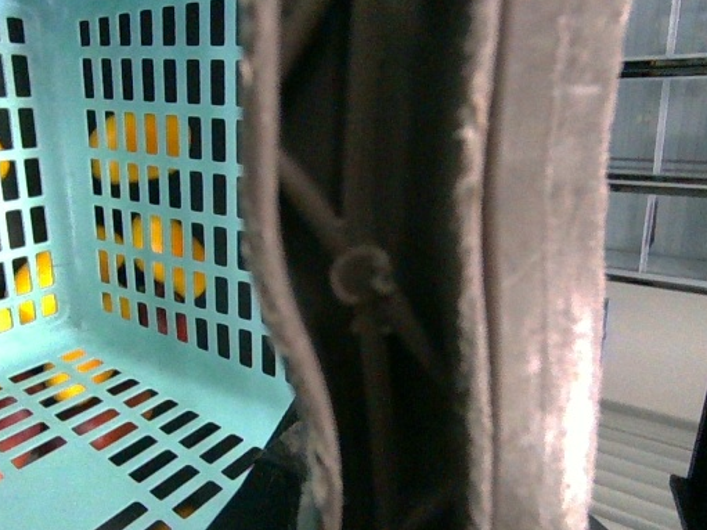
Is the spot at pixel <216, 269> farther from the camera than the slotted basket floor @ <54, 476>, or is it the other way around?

Looks like the spot at pixel <216, 269>.

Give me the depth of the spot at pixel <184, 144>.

28 cm.

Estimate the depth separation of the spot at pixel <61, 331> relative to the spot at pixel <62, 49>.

Close to 5 cm.

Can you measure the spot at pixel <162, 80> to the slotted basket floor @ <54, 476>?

Best guess: 19 cm.

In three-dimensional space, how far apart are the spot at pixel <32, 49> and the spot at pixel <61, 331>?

Estimated: 16 cm.

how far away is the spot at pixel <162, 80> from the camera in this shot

Its depth is about 27 cm.

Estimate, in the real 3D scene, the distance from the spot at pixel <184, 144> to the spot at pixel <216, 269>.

Just about 7 cm.

